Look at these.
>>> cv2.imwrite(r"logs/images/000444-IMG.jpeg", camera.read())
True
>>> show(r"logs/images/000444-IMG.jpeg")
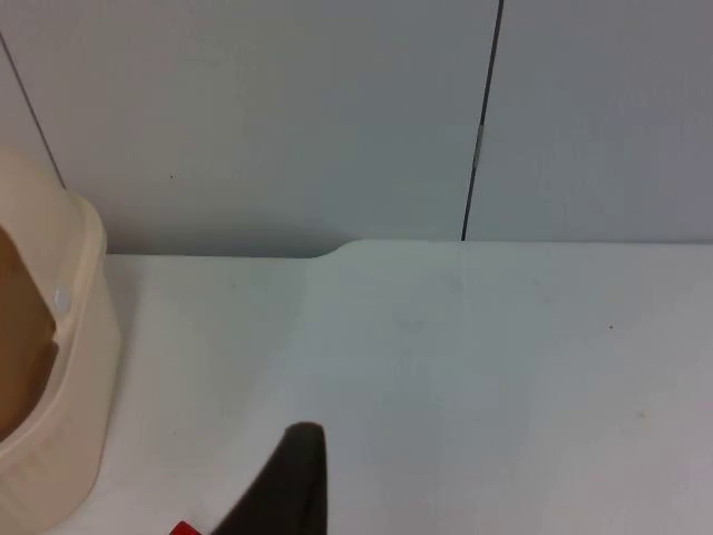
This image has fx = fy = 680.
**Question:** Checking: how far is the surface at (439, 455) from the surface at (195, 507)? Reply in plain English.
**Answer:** In the real scene, the surface at (439, 455) and the surface at (195, 507) are separated by 7.6 in, point to point.

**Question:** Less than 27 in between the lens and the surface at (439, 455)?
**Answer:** yes

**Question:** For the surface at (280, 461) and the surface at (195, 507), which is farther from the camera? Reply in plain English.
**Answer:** Between the surface at (280, 461) and the surface at (195, 507), the greater distance from the camera belongs to the surface at (195, 507).

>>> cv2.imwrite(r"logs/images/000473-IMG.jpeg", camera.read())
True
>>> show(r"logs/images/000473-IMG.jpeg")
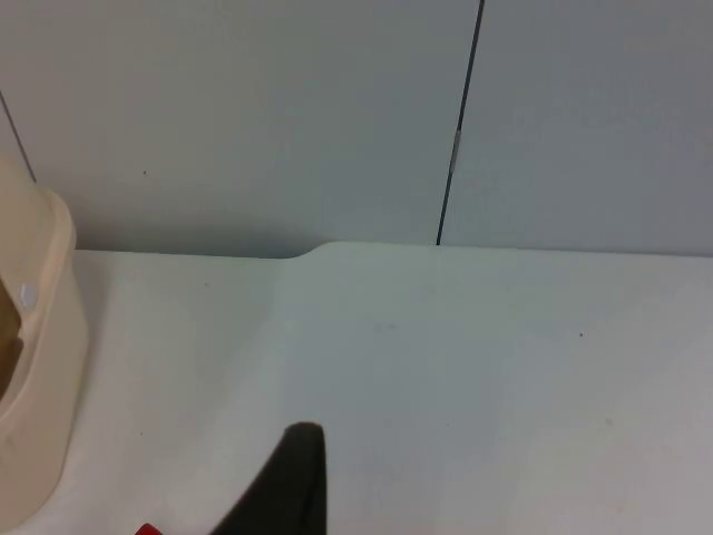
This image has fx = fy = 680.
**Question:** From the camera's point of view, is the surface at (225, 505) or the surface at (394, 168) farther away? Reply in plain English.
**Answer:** Of the surface at (394, 168) and the surface at (225, 505), the more remote from the camera is the surface at (394, 168).

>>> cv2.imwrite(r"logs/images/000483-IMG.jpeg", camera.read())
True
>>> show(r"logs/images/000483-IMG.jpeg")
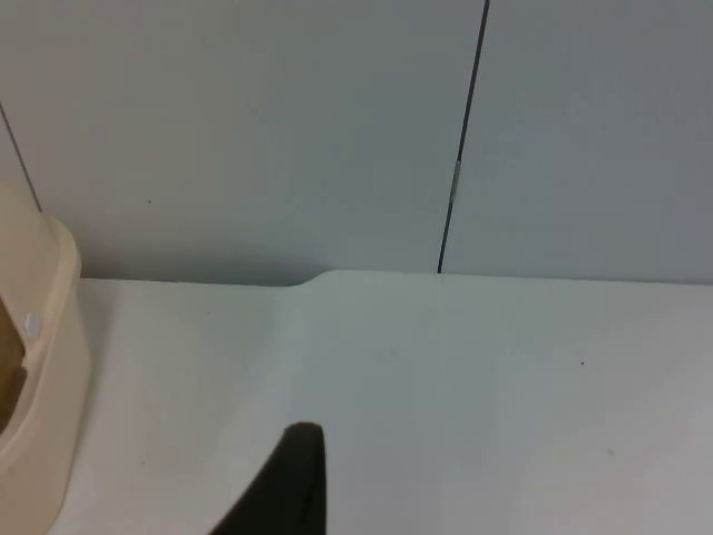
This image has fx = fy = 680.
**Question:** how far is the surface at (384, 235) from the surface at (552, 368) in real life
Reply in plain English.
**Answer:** Going straight from the surface at (552, 368) to the surface at (384, 235) covers 8.0 in.

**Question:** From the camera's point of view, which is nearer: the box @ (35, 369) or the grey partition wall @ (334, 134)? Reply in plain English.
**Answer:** Weighing the box @ (35, 369) against the grey partition wall @ (334, 134) for camera distance, the nearer is the box.

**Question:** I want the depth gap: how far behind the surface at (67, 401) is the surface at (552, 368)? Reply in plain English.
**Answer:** How much farther the surface at (552, 368) is than the surface at (67, 401) from the camera: 4.7 in.

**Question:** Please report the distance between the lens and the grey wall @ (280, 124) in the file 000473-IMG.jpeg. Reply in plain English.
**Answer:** From the look of it, the grey wall @ (280, 124) in the file 000473-IMG.jpeg is 23.4 in from the camera.

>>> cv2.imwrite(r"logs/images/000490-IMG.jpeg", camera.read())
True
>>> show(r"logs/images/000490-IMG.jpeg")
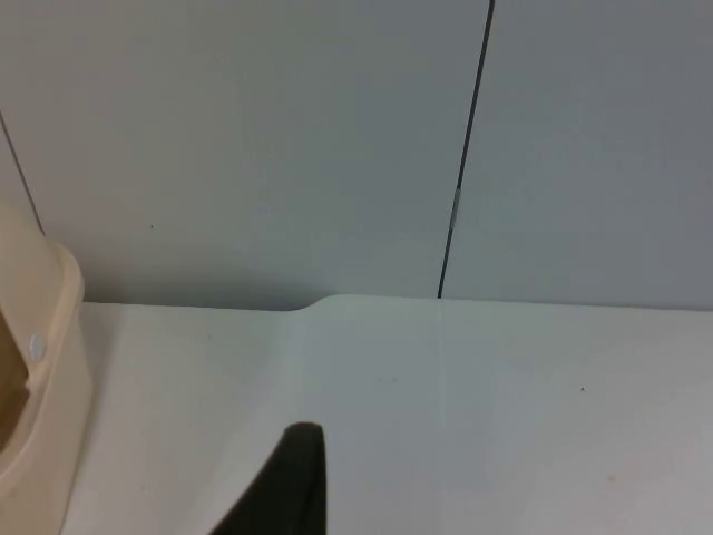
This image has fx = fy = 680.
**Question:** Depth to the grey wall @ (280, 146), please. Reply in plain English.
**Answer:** The depth at the grey wall @ (280, 146) is 23.0 in.

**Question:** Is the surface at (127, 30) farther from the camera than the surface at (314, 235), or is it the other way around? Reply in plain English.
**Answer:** Of the surface at (127, 30) and the surface at (314, 235), the camera is farther from the surface at (314, 235).

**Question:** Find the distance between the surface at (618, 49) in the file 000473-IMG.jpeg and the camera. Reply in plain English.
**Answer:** The distance from the camera to the surface at (618, 49) in the file 000473-IMG.jpeg is 20.7 in.

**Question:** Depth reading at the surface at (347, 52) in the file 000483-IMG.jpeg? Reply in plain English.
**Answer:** The surface at (347, 52) in the file 000483-IMG.jpeg lies at roughly 20.7 in from the camera.

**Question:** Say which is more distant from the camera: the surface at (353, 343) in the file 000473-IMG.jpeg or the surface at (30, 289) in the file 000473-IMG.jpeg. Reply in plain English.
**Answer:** Between the surface at (353, 343) in the file 000473-IMG.jpeg and the surface at (30, 289) in the file 000473-IMG.jpeg, the greater distance from the camera belongs to the surface at (353, 343) in the file 000473-IMG.jpeg.

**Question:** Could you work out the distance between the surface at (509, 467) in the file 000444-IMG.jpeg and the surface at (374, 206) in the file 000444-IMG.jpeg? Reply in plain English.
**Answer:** In the real scene, the surface at (509, 467) in the file 000444-IMG.jpeg and the surface at (374, 206) in the file 000444-IMG.jpeg are separated by 11.0 in, point to point.

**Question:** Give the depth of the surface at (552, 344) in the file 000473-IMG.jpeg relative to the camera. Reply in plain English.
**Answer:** The photo places the surface at (552, 344) in the file 000473-IMG.jpeg at a depth of 24.6 in.

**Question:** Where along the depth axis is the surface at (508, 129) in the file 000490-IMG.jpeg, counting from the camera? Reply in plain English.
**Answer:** The camera sees the surface at (508, 129) in the file 000490-IMG.jpeg at a depth of 22.0 in.

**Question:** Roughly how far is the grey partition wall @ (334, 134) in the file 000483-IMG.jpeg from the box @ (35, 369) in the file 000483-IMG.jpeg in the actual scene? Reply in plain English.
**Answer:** The real-world distance between the grey partition wall @ (334, 134) in the file 000483-IMG.jpeg and the box @ (35, 369) in the file 000483-IMG.jpeg is approximately 11.8 in.

